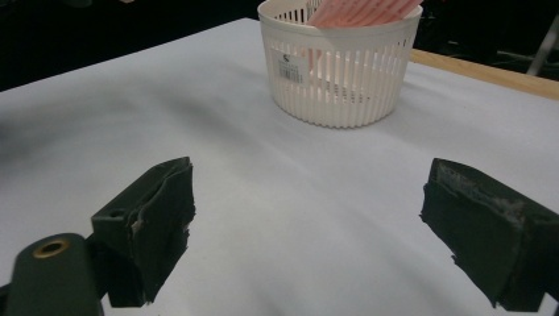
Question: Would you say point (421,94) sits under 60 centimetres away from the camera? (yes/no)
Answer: Yes.

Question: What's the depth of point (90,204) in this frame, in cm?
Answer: 24.1

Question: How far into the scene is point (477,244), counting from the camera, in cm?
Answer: 7.0

